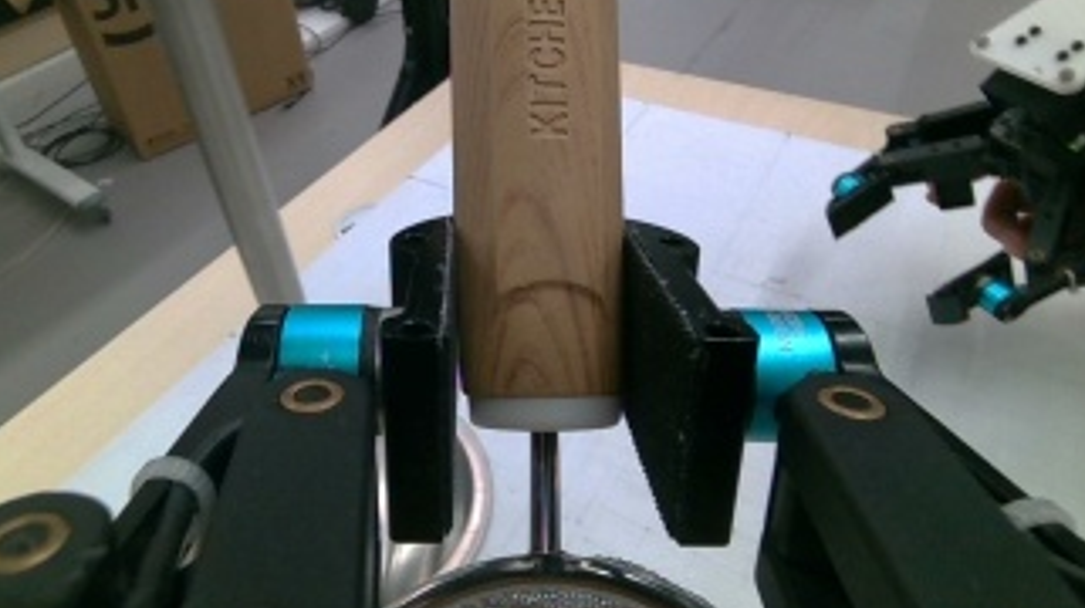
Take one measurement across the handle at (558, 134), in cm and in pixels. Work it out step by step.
Physical size ≈ 2.3 cm
Edge pixels: (454, 138), (619, 133)
Size in the image = √((619 - 454)² + (138 - 133)²) = 165 px
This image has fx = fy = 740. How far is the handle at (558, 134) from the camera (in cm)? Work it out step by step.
Depth = focal length · physical size / size in the image = 740 · 2.3 / 165 = 10.3 cm
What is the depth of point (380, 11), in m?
2.558
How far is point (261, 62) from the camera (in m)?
1.984
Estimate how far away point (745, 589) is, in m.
0.332
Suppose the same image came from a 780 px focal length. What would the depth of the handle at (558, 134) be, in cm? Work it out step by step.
Depth = focal length · physical size / size in the image = 780 · 2.3 / 165 = 10.9 cm
